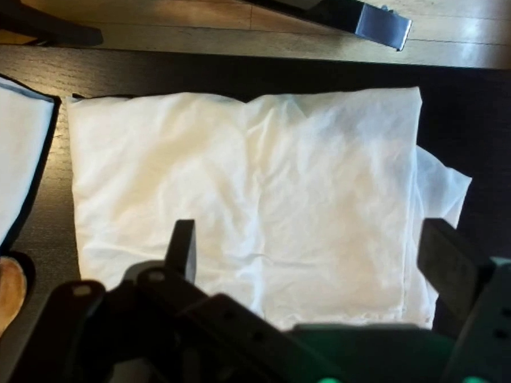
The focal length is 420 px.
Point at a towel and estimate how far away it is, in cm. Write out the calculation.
Location: (305, 183)
Edge pixels: (75, 214), (461, 206)
Apparent span = √((461 − 75)² + (214 − 206)²) = 386 px
Real span ≈ 38.5 cm
Distance = focal length × real span ÷ apparent span = 420 × 38.5 ÷ 386 = 41.9 cm
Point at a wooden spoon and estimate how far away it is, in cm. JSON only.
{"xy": [9, 279], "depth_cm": 41.1}
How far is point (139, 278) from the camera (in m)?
0.11
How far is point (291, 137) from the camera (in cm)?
37.8
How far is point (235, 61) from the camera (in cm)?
38.8
